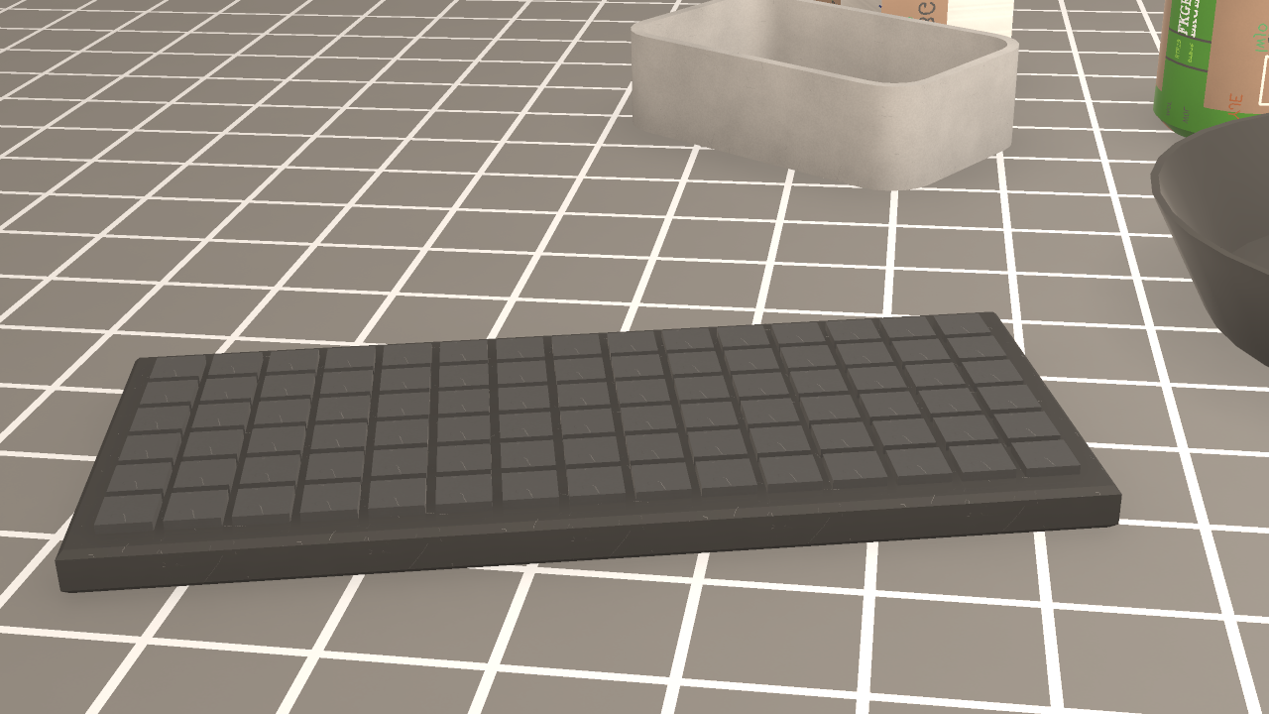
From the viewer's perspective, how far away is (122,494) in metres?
0.502

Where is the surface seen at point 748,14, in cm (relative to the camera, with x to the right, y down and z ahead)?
(6.0, -18.0, 91.0)

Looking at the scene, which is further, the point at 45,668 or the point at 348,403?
the point at 348,403

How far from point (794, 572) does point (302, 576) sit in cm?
13.8

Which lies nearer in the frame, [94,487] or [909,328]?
[94,487]

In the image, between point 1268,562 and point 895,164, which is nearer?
point 1268,562

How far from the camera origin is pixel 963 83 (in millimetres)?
774

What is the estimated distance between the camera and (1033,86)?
2.993 ft

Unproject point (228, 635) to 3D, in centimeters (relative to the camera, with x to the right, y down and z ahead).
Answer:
(-10.9, 7.4, 46.3)

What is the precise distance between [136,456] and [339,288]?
6.83 inches

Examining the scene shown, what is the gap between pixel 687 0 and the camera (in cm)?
109.9

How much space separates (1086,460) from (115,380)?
33.1 cm

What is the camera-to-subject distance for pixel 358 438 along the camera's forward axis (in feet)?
1.732

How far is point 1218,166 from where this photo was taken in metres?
0.694

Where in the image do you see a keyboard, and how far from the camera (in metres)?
(575, 451), 0.518 metres

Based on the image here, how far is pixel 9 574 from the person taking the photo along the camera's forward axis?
19.41 inches

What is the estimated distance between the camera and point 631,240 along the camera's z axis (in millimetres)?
721

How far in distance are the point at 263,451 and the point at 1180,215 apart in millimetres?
353
